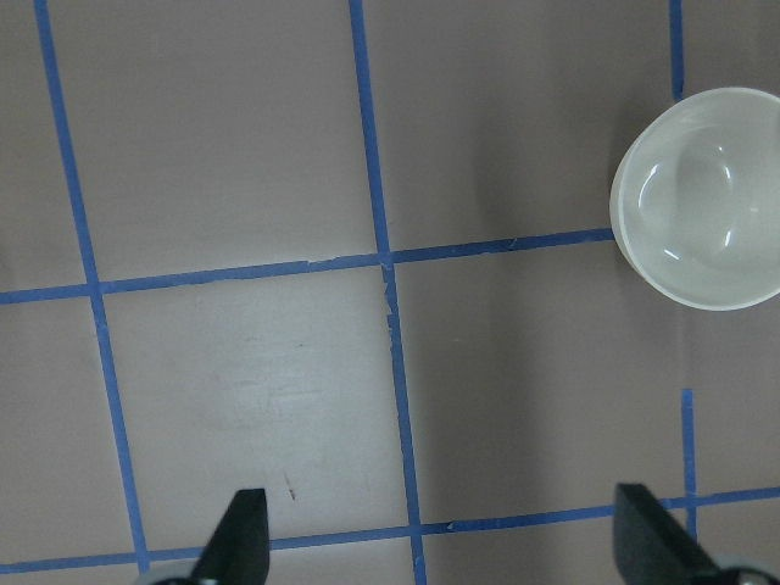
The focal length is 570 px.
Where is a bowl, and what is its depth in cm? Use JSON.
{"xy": [695, 201], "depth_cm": 45.5}
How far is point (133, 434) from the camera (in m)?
0.483
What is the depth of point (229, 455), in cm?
48.6
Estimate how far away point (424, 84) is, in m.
0.442
